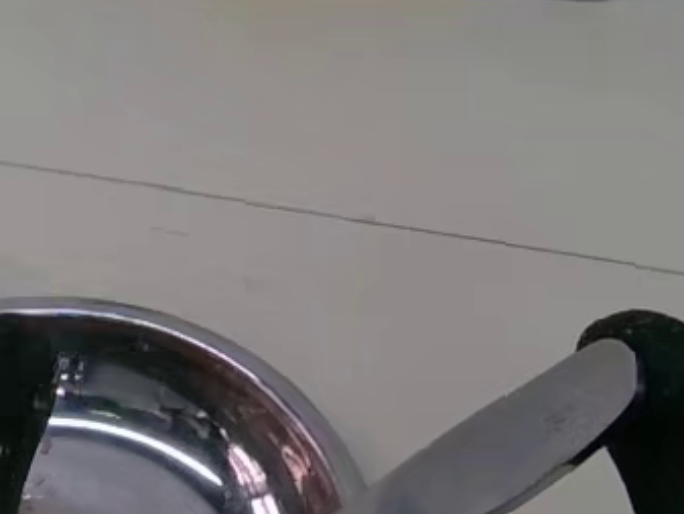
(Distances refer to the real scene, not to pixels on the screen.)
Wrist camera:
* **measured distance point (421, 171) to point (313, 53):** 10 cm
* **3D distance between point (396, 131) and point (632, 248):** 10 cm
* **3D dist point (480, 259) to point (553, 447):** 17 cm
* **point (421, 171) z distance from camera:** 30 cm
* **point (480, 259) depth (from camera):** 26 cm
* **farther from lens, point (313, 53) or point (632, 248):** point (313, 53)
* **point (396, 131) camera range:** 32 cm
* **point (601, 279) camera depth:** 26 cm
